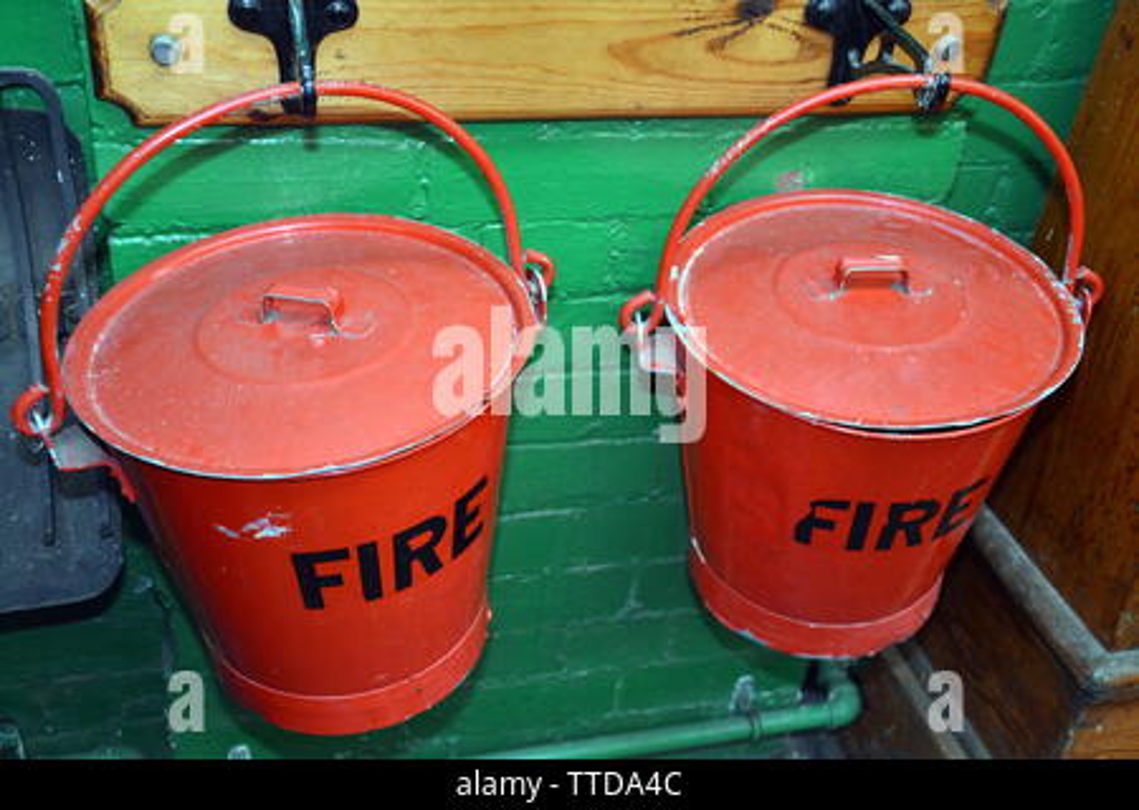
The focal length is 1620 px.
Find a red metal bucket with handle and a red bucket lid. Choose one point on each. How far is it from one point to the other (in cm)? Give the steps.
Red metal bucket with handle: pixel (307, 436), depth ≈ 92.3 cm
Red bucket lid: pixel (297, 348), depth ≈ 96.6 cm
Offset in the image plane ≈ 5.4 cm
Depth offset = 96.6 - 92.3 = 4.3 cm
Distance = √(offset in the image plane² + depth offset²) = √(5.4² + 4.3²) = 6.9 cm
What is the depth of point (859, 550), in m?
1.04
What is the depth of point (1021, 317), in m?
1.04
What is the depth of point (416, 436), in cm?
92.6
